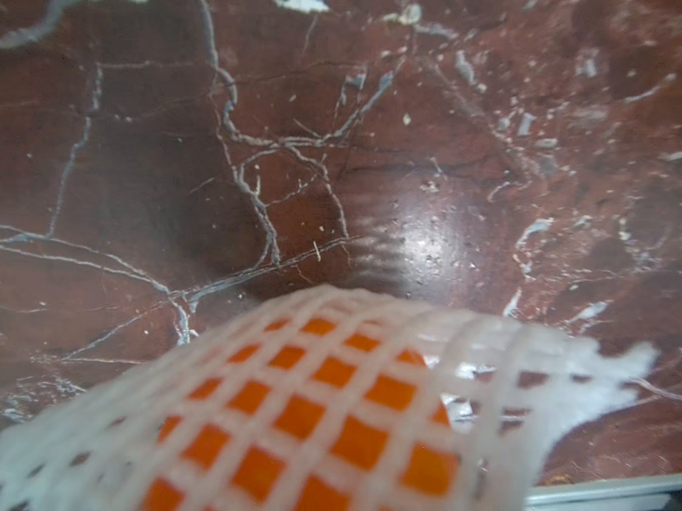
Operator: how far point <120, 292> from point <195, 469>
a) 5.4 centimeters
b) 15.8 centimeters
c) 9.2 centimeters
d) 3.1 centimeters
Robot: c
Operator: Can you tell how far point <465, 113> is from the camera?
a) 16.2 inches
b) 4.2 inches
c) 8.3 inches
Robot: b
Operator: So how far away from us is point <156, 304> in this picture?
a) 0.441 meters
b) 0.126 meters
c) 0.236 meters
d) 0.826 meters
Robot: b
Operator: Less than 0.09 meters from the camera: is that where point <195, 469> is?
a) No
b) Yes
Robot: b
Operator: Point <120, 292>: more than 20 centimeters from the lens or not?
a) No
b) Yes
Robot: a
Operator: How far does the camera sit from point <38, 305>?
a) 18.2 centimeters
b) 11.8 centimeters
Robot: b
